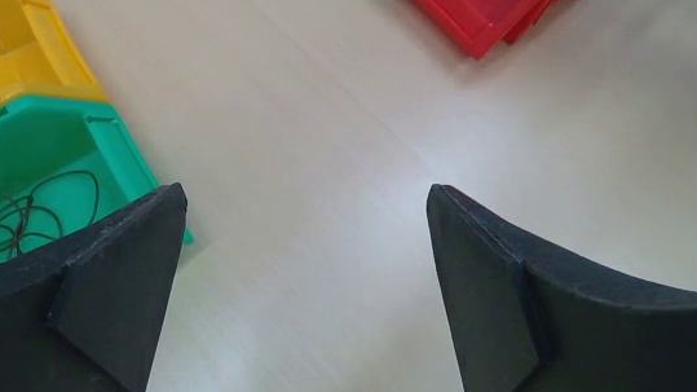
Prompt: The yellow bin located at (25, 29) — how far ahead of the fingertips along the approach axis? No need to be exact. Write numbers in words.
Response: Twenty-four centimetres

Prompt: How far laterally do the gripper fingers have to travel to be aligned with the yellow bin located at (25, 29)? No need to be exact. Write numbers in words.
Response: Twenty-three centimetres left

